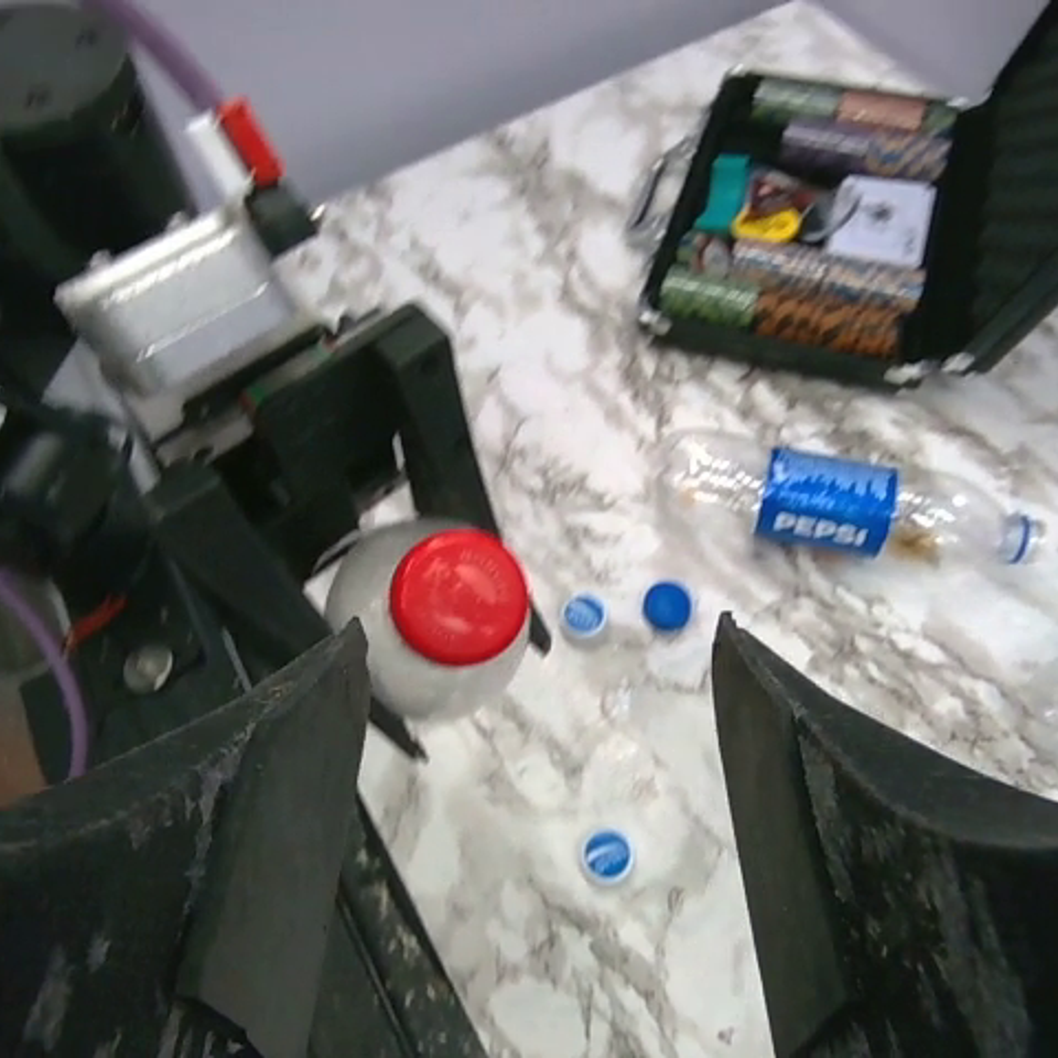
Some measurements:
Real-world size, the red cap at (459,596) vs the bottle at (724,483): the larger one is the bottle.
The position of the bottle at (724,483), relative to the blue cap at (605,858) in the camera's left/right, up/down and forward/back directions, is 3 inches right, 8 inches up and 5 inches forward.
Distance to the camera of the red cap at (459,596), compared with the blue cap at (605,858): closer.
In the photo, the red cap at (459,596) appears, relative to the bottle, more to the left.
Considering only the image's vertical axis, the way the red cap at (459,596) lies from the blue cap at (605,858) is up.
